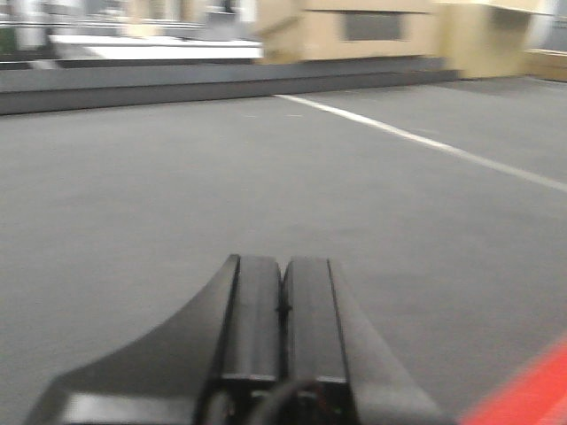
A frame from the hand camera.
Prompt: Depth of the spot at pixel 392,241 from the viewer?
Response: The depth is 17.6 in.

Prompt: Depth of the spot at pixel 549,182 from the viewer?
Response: The depth is 24.9 in.

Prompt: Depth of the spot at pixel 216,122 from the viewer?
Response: The depth is 34.6 in.

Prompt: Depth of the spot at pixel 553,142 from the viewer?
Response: The depth is 32.5 in.

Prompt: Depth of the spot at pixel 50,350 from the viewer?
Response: The depth is 11.6 in.

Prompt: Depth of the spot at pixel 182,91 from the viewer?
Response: The depth is 40.9 in.

